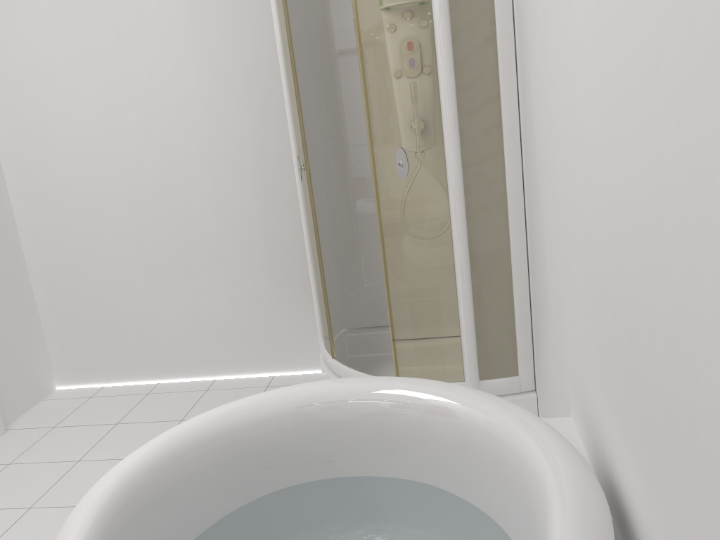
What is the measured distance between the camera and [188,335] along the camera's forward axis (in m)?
3.39

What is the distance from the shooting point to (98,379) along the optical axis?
353cm

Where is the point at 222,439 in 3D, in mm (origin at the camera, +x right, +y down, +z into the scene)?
(-317, 392, 1439)

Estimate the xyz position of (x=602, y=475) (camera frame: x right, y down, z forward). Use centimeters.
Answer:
(49, 41, 126)

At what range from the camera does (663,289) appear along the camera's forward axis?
0.79 meters

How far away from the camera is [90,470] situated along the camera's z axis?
8.58 feet

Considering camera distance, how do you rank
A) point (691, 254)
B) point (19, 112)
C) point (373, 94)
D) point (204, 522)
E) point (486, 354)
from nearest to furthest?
point (691, 254) → point (204, 522) → point (373, 94) → point (486, 354) → point (19, 112)

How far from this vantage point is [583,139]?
3.85 ft

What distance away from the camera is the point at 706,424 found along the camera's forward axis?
2.25 feet

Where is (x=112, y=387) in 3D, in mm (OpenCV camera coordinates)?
(-1388, 660, 3493)

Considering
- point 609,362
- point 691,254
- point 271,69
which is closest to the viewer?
point 691,254

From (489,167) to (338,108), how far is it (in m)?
1.10

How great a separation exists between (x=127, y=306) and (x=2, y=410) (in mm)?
779

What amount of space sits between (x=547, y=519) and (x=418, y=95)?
4.76 feet

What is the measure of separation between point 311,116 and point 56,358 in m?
2.01

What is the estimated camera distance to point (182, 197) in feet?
10.5

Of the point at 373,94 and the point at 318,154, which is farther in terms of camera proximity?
the point at 318,154

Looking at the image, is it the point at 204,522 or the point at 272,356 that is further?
the point at 272,356

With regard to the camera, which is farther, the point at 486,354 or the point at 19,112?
the point at 19,112

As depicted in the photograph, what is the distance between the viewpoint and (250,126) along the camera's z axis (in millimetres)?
3070

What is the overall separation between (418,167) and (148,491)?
4.37 ft

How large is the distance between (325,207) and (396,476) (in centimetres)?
179

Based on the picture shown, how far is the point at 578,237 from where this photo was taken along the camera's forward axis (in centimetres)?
130
